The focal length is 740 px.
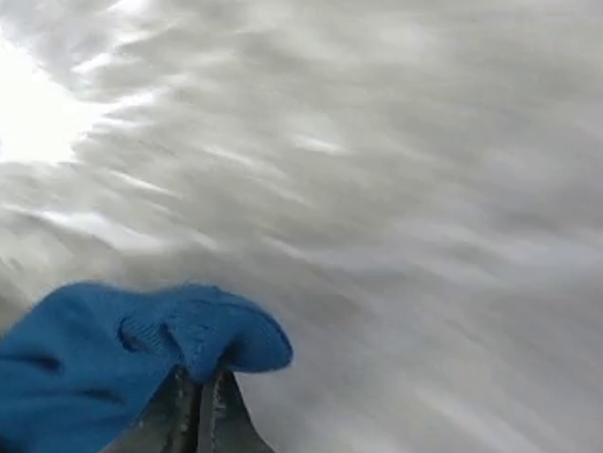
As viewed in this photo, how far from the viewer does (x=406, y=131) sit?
0.693ft

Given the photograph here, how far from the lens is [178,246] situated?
22.5 centimetres

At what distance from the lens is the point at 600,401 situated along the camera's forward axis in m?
0.233

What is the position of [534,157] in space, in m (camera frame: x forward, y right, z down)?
(0.212, 0.063, -0.018)

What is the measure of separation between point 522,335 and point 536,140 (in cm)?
5.8

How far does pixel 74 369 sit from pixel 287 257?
0.071 m

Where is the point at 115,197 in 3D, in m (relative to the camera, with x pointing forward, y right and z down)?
(0.221, -0.056, -0.009)

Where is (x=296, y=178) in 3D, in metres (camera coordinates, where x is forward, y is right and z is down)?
(0.217, -0.002, -0.014)

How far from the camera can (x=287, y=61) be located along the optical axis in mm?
207

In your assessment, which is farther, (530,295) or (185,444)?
(530,295)

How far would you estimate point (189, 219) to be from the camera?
0.729 feet

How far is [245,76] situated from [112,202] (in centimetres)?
5.5

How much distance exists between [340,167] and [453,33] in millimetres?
46

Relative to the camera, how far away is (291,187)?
218 mm

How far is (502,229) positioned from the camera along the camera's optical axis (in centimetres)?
21.8

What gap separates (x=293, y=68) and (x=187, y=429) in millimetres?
125

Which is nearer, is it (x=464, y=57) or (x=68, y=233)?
(x=464, y=57)

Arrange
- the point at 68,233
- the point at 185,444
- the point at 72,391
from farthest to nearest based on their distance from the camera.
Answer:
1. the point at 68,233
2. the point at 72,391
3. the point at 185,444

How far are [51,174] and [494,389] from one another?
0.498 feet

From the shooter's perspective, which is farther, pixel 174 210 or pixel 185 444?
pixel 174 210

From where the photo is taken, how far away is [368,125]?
0.211 meters

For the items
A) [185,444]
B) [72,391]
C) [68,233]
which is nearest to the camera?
[185,444]

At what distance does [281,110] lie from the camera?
21.1 cm
